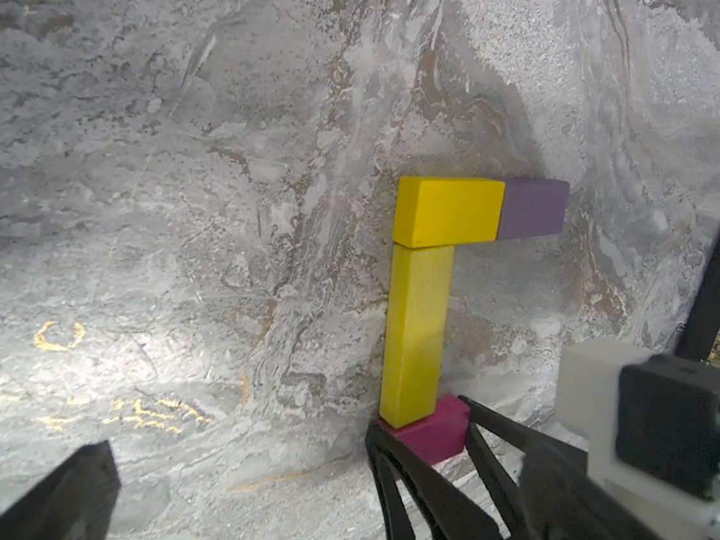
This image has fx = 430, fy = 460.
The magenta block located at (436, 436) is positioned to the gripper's right.
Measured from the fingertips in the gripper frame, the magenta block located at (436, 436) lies 6 cm to the right, 11 cm down and 10 cm forward.
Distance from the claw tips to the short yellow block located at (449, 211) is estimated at 14 cm.
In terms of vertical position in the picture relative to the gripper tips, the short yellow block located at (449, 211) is further up.
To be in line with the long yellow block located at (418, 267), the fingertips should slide 5 cm to the right.
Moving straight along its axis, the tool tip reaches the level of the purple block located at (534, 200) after 16 cm.
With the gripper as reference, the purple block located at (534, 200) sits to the right.
